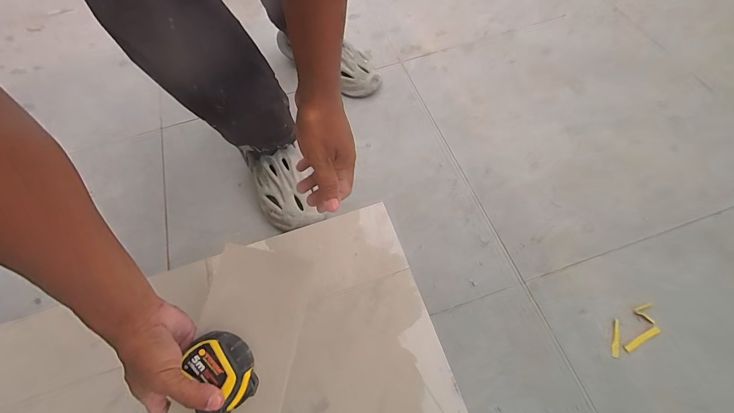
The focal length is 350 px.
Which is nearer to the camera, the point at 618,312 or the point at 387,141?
the point at 618,312

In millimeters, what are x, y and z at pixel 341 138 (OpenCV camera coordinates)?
(-25, -69, 359)

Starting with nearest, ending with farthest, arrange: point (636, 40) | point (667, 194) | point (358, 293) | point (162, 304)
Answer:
point (162, 304) → point (358, 293) → point (667, 194) → point (636, 40)

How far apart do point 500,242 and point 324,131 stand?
0.442 m

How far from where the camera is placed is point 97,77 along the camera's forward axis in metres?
1.091

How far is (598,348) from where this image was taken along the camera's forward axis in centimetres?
56.7

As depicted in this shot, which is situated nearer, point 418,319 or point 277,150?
point 418,319

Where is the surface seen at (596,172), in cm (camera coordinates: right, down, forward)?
(46.6, -6.9, 71.9)

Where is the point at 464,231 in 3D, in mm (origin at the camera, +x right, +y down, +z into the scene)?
(184, 47, 668)

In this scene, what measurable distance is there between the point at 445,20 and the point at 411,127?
1.247ft

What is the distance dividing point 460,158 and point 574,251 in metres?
0.275

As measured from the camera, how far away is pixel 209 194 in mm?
744

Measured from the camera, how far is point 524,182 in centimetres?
70.7

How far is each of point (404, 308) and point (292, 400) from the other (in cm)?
19.1

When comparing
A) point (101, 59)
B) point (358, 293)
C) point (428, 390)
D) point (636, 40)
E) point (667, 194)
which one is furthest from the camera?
point (101, 59)

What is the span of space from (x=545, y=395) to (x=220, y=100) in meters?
0.643

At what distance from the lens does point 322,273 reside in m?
0.537

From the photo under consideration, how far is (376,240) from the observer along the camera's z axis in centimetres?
55.9

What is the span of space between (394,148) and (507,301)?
1.219ft

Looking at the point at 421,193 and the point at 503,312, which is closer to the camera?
the point at 503,312

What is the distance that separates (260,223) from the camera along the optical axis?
2.308ft

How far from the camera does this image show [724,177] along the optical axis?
2.173 ft

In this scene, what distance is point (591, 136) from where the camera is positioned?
0.749 metres
